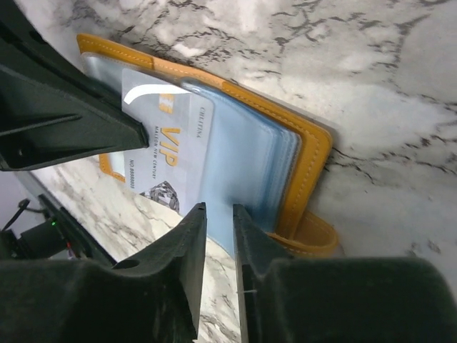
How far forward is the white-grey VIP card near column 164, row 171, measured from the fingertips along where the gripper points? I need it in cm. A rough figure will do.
3 cm
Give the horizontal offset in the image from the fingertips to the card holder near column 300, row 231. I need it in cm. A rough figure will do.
4 cm to the right
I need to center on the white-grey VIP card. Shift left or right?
left
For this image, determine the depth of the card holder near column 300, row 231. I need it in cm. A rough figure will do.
13 cm
